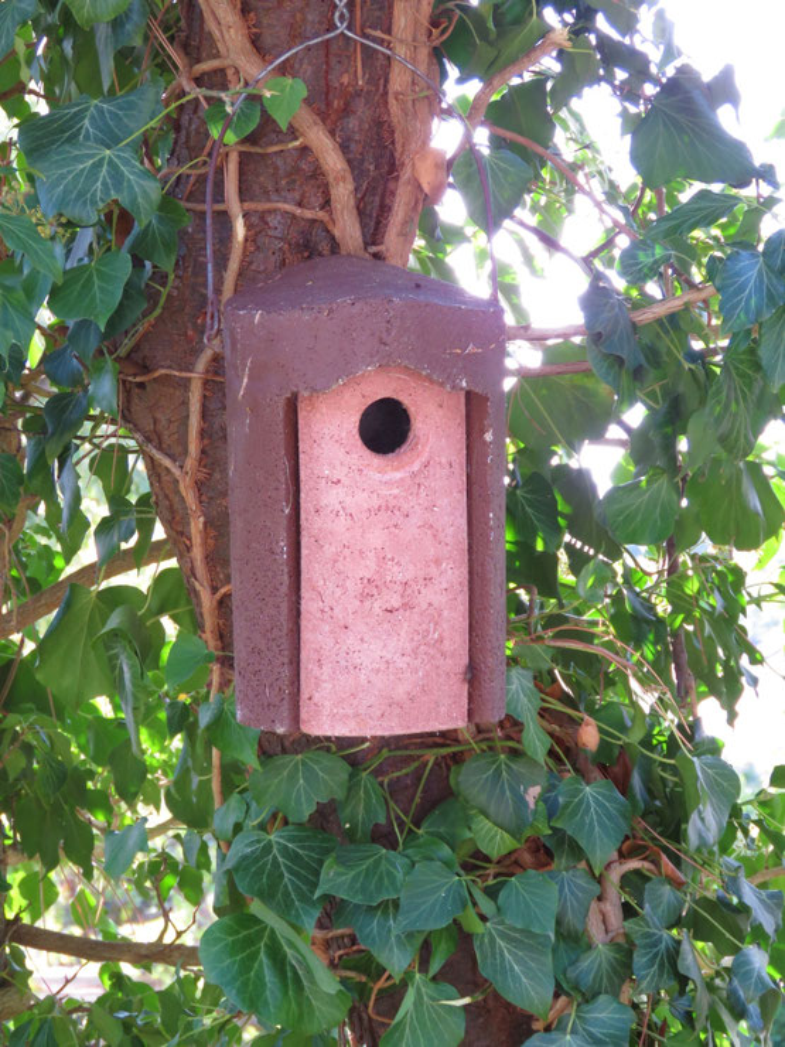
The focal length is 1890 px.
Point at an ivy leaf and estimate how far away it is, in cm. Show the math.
Pixel: (272, 972)
Edges: (207, 928), (341, 1020)
Span in the image = √((341 - 207)² + (1020 - 928)²) = 163 px
True span ≈ 10.0 cm
Depth = focal length · true span / span in the image = 1890 · 10.0 / 163 = 116.0 cm
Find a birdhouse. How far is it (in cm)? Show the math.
Pixel: (365, 502)
Edges: (357, 261), (374, 732)
Span in the image = √((374 - 357)² + (732 - 261)²) = 471 px
True span ≈ 26.9 cm
Depth = focal length · true span / span in the image = 1890 · 26.9 / 471 = 107.9 cm
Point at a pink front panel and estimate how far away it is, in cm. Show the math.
Pixel: (382, 560)
Edges: (382, 733), (385, 368)
Span in the image = √((385 - 382)² + (733 - 368)²) = 365 px
True span ≈ 20.8 cm
Depth = focal length · true span / span in the image = 1890 · 20.8 / 365 = 107.7 cm
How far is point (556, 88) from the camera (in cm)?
132.8
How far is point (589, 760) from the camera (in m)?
1.295
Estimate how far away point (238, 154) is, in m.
1.187
